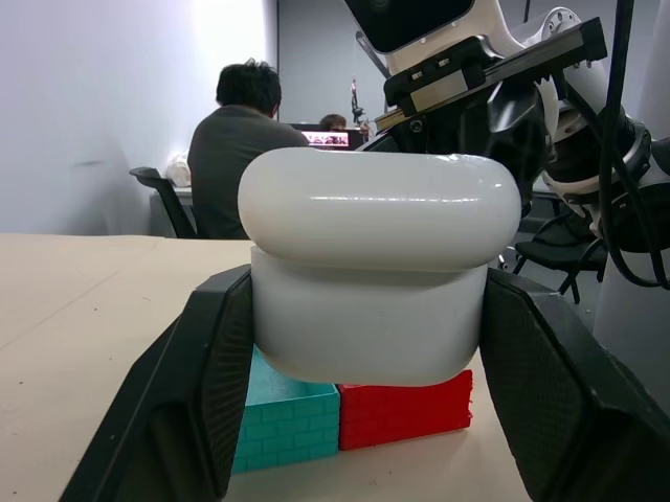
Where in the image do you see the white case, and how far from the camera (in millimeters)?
(378, 273), 83 millimeters

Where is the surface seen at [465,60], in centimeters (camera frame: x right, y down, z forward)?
(4.6, -6.8, 14.1)

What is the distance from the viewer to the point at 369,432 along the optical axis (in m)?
0.20

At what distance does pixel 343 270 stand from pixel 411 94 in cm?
9.9

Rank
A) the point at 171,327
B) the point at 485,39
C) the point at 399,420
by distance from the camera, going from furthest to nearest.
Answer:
the point at 399,420 → the point at 485,39 → the point at 171,327

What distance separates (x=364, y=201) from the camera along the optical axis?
7.5 cm

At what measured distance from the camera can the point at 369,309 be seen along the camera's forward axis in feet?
0.28

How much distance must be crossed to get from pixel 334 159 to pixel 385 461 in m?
0.17

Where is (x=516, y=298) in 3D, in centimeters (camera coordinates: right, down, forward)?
(3.5, 0.8, 7.8)

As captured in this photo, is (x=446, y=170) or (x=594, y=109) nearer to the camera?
(x=446, y=170)

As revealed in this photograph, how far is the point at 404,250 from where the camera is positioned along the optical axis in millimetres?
76

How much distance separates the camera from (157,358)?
65mm

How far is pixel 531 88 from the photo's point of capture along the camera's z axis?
136 millimetres

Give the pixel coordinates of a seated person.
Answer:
(237,146)

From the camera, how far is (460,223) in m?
0.07

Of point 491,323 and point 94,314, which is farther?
point 94,314

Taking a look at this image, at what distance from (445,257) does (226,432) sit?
50mm

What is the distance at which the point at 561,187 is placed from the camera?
0.27 meters

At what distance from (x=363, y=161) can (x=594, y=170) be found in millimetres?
239

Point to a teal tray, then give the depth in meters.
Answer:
[283, 414], 0.180 meters
